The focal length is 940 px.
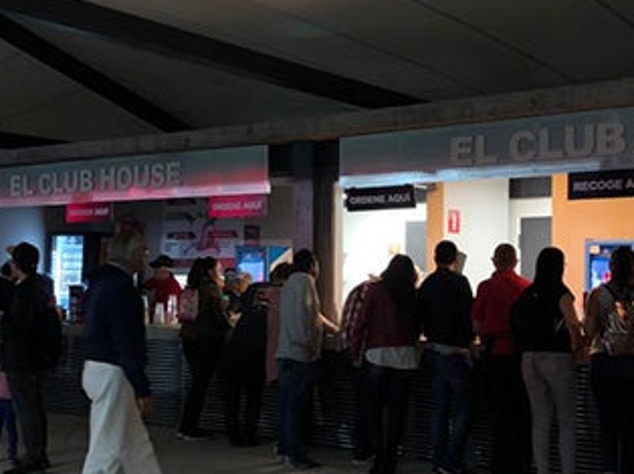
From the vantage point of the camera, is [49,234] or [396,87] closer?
[396,87]

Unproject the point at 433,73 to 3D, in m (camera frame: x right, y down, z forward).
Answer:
(1.08, -1.52, 8.80)

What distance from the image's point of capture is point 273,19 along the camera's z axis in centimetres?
740

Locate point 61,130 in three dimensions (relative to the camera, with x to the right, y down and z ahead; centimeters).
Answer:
(-335, -140, 1258)

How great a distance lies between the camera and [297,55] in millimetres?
8445

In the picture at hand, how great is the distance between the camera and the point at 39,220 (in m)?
15.7

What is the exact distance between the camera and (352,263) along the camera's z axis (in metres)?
11.9

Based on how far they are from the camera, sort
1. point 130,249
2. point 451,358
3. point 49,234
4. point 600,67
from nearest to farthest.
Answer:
point 130,249 < point 451,358 < point 600,67 < point 49,234

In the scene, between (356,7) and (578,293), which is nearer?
(356,7)

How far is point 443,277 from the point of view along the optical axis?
6.85 m

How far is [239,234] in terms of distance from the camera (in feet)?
46.8

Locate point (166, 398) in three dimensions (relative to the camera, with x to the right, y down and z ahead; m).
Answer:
(-1.47, 1.58, 9.25)

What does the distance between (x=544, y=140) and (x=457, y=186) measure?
169 inches

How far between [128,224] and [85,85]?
564 centimetres

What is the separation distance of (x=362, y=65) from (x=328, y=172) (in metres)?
1.10

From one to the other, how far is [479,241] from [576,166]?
464cm

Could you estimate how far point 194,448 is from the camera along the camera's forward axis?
26.1 feet

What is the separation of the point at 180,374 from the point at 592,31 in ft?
16.1

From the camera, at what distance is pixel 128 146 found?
949 centimetres

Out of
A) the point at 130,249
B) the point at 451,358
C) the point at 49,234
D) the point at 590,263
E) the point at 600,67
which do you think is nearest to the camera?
the point at 130,249

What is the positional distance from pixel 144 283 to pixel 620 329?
604cm

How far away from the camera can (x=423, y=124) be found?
24.3ft

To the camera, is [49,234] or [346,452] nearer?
[346,452]
